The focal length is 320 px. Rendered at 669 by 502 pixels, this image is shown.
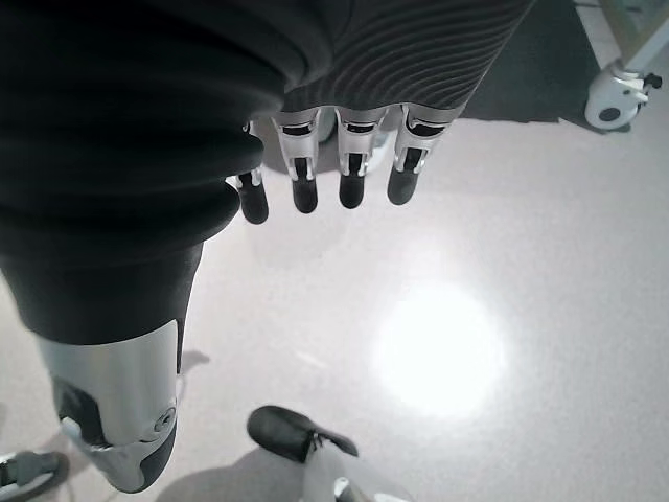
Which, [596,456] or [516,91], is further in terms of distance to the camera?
[516,91]

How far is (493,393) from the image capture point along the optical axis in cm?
55.5

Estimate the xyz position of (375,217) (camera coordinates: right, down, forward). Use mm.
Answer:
(94, -78, 659)

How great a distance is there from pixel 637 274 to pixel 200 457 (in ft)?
2.81

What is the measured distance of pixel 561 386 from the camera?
553 millimetres

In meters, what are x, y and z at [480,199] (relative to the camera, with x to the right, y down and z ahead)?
(0.308, -0.115, 0.661)

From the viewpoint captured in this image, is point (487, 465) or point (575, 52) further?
point (575, 52)

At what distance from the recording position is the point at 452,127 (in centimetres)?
70.9

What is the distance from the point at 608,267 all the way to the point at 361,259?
46.9cm

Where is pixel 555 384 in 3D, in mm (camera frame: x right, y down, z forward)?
(387, 220, 555)

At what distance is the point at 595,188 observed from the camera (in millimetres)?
663

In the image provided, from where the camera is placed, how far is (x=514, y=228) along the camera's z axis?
0.64 meters

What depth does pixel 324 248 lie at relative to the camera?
2.116 ft

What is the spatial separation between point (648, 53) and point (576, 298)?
0.47 metres

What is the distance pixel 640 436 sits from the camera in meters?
0.53

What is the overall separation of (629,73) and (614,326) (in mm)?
491

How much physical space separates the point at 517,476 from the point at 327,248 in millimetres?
496

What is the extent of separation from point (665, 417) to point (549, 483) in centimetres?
23.0

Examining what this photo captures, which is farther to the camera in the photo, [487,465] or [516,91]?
[516,91]

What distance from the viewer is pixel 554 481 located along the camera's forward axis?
0.52m

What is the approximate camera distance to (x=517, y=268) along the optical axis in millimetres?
618
